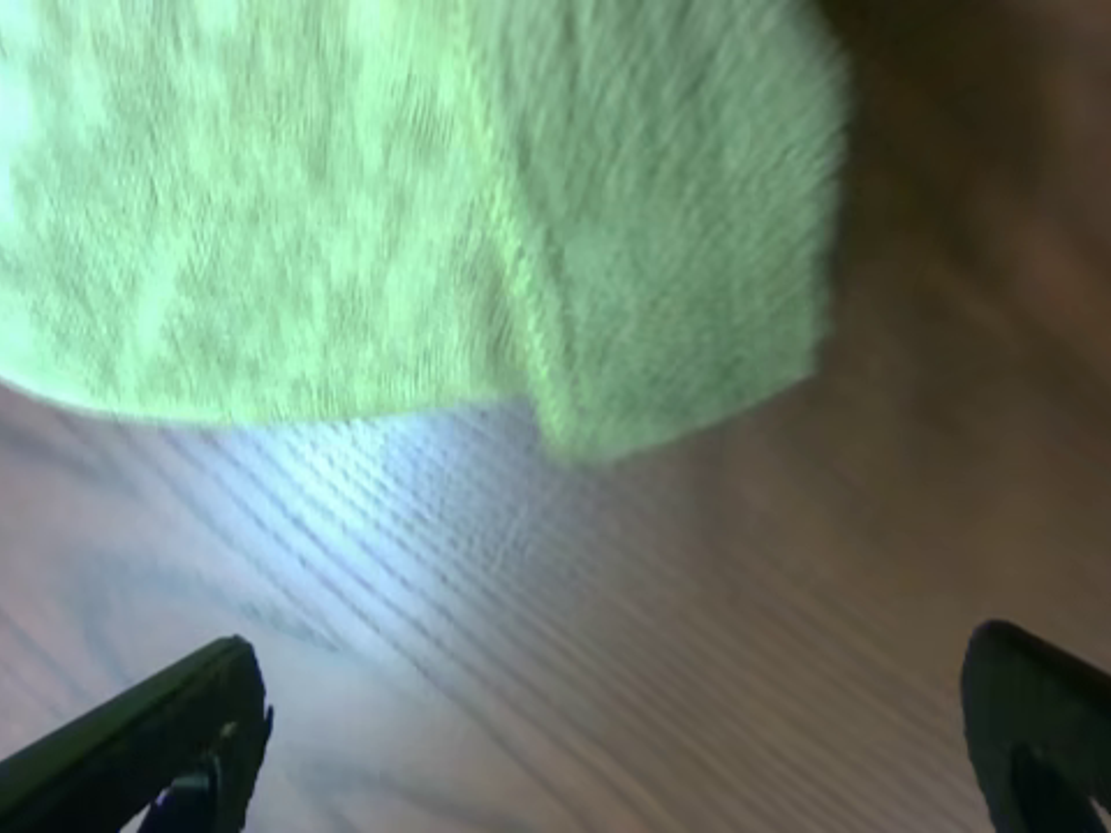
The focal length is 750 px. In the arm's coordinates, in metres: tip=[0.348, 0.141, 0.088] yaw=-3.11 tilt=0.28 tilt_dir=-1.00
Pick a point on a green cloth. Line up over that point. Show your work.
Green cloth: at (239, 211)
Spot straight below the gripper: (655, 478)
Offset right in the picture ≈ -0.098 m
Offset up in the picture ≈ 0.066 m
Picture right, in the arm's axes = (cos(yaw), sin(yaw)) = (cos(-3.11), sin(-3.11)) = (-1.000, -0.032)
Picture up, in the arm's axes = (-sin(yaw), cos(yaw)) = (0.032, -1.000)
Move = offset right × picture right + offset up × picture up = -0.098 × (-1.000, -0.032) + 0.066 × (0.032, -1.000) = (0.100, -0.063) m
New position = tip + move = (0.348, 0.141) + (0.100, -0.063) = (0.448, 0.078) m
Distance to move = √(0.100² + (-0.063)²) = 0.118 m
Lined up before the move (within 0.02 m)? 0.118 ≥ 0.02, so no
